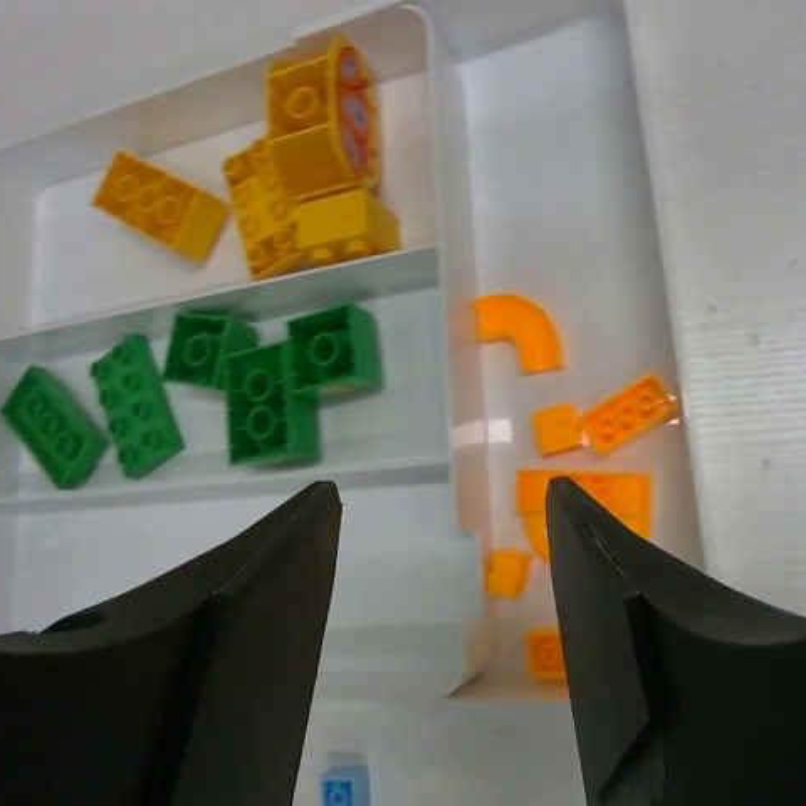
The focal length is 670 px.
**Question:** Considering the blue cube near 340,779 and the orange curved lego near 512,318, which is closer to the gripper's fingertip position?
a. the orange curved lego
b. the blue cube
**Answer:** a.

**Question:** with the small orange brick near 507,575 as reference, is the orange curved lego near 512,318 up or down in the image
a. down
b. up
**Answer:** b.

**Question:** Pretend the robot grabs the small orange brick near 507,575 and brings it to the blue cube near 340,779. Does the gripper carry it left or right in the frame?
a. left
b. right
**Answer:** a.

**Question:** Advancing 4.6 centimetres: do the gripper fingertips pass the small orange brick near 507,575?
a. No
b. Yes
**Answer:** b.

